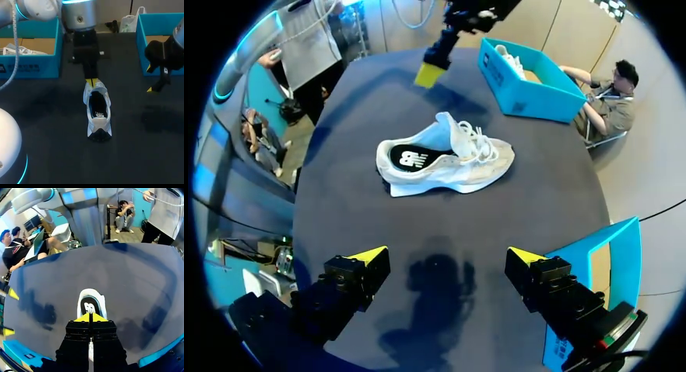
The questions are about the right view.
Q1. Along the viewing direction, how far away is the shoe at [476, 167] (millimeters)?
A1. 308 millimeters.

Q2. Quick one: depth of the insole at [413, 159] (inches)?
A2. 11.6 inches.

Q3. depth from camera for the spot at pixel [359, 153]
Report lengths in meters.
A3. 0.377 meters.

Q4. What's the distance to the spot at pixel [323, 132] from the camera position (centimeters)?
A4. 40.0 centimeters.

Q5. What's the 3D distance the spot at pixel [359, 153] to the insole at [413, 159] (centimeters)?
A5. 19.0 centimeters.

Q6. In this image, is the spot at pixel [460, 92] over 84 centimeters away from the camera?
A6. No.

